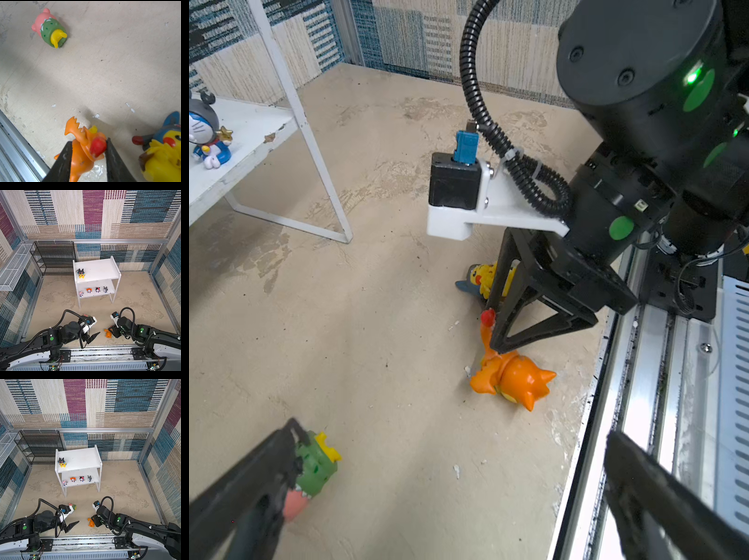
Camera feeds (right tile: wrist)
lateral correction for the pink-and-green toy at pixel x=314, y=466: Left
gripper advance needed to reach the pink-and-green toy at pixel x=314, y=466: 91 millimetres
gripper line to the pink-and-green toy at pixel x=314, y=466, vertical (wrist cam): Down: 144 millimetres
